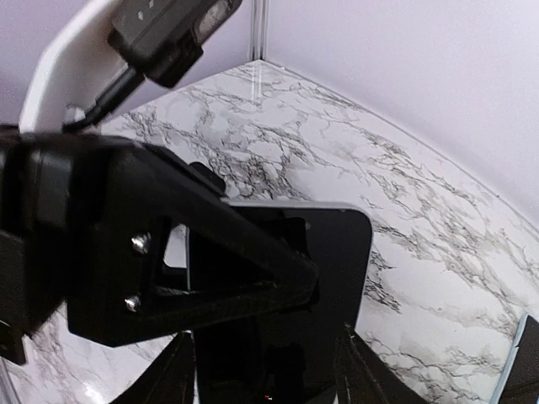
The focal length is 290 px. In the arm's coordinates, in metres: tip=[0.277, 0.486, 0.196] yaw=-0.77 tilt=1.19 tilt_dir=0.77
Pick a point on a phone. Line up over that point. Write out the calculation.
Phone: at (274, 357)
Spot straight below the gripper: (260, 363)
Offset right in the picture ~ 0.006 m
Offset up in the picture ~ 0.003 m
Picture right, in the arm's axes = (cos(yaw), sin(yaw)) = (cos(-0.77), sin(-0.77)) = (0.718, -0.696)
Picture up, in the arm's axes = (-sin(yaw), cos(yaw)) = (0.696, 0.718)
Move = offset right * picture right + offset up * picture up = 0.006 * (0.718, -0.696) + 0.003 * (0.696, 0.718) = (0.006, -0.002) m
Goal = tip + move = (0.277, 0.486) + (0.006, -0.002) = (0.283, 0.484) m
Distance to move = sqrt(0.006**2 + (-0.002)**2) = 0.006 m
Lined up already (within 0.02 m)? 0.006 < 0.02, so yes
